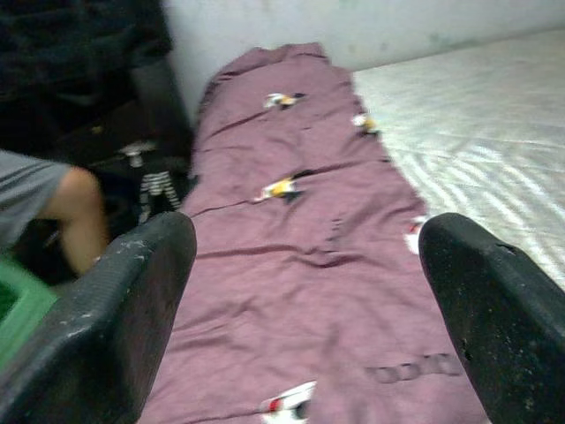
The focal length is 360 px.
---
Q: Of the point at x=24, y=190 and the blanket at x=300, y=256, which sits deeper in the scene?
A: The point at x=24, y=190
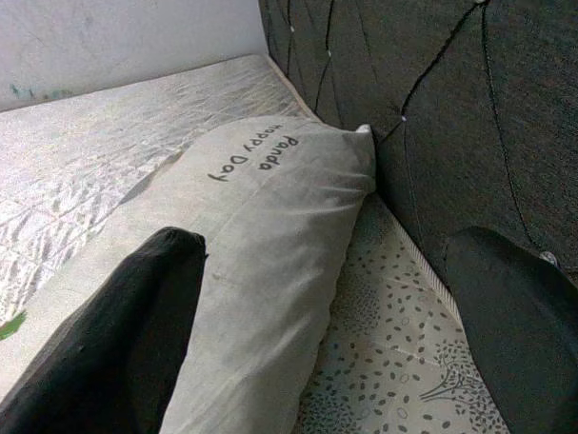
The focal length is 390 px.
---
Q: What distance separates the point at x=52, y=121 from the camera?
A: 1122 millimetres
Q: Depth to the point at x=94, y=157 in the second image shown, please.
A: 906 millimetres
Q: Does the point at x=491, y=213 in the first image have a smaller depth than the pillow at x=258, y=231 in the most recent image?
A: No
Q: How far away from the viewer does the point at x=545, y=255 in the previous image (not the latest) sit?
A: 485 millimetres
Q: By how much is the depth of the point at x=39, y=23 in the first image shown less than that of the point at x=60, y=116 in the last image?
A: 293 millimetres
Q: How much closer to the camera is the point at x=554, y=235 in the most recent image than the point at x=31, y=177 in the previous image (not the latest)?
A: 502 millimetres
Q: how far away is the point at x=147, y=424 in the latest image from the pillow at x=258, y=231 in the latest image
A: 319 millimetres
